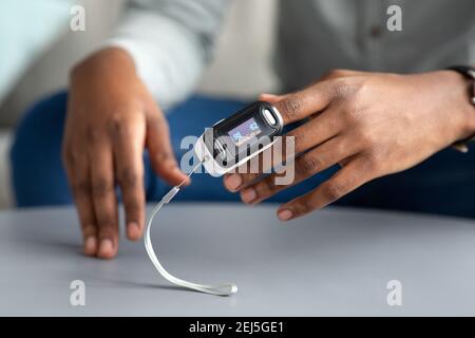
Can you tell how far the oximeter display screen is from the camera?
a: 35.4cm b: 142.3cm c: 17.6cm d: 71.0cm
d
